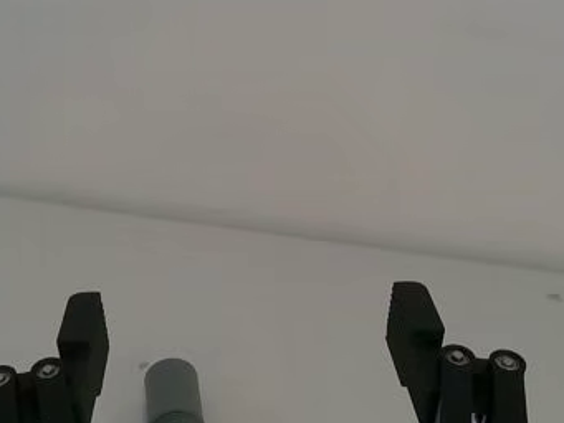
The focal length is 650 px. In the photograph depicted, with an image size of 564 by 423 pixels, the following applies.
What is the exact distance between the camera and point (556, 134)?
1.425ft

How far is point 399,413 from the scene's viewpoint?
354 mm

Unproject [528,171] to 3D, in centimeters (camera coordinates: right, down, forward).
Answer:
(16.4, -2.7, 45.2)

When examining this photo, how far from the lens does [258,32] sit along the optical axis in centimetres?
43.0

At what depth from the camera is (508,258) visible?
0.493 m

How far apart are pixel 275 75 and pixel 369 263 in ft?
0.501

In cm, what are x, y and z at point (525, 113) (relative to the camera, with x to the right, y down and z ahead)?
(15.3, -6.2, 42.9)

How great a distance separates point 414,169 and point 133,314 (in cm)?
21.7

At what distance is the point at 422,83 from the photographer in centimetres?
42.9

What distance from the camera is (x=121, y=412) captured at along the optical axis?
34.8 centimetres

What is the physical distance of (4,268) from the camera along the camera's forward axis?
1.474 feet

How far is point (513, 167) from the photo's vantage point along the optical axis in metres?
0.451

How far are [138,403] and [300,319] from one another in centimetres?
12.3

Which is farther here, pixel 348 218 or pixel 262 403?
pixel 348 218

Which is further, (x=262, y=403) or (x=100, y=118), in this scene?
(x=100, y=118)

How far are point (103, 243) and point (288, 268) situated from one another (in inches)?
5.64

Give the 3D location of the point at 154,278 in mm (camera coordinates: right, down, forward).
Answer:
(-92, 48, 462)

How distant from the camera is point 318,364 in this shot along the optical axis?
39.0 centimetres

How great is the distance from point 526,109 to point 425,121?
62 mm

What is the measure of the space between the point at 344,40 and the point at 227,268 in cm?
17.8
